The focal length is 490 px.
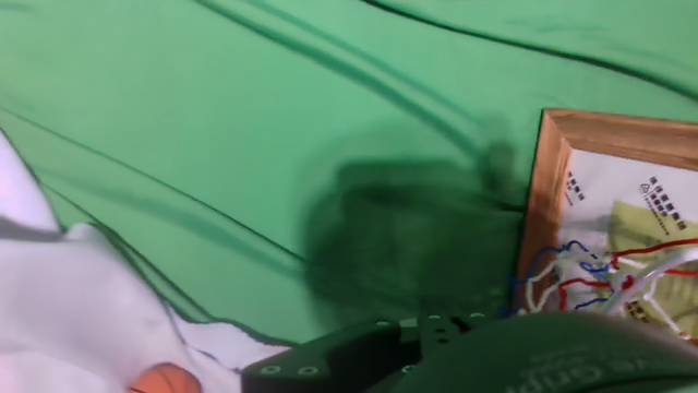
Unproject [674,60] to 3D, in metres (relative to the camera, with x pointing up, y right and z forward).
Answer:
(0.116, 0.268, 0.415)

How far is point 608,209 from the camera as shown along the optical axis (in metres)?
0.375

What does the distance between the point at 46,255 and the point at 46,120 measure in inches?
4.39

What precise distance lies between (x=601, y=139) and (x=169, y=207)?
344mm

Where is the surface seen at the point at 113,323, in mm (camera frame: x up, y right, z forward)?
(-92, -178, 365)

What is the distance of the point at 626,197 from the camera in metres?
0.360

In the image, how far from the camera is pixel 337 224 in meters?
0.423

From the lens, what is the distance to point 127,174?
0.399 meters

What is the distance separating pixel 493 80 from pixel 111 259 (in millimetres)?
340

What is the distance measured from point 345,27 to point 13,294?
0.978 feet

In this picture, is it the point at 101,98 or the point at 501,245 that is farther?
the point at 501,245

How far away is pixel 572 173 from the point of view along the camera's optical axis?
0.402 meters

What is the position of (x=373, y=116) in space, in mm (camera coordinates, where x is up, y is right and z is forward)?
(68, 14, 404)

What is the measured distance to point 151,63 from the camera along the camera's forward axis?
1.252ft

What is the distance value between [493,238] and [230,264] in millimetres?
232

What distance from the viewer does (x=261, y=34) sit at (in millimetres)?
382

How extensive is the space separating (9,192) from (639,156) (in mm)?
470

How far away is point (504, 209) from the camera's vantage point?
43.4 centimetres

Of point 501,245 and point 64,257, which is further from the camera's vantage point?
point 501,245

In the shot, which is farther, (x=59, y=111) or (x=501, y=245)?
(x=501, y=245)

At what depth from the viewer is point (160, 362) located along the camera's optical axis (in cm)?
38.9
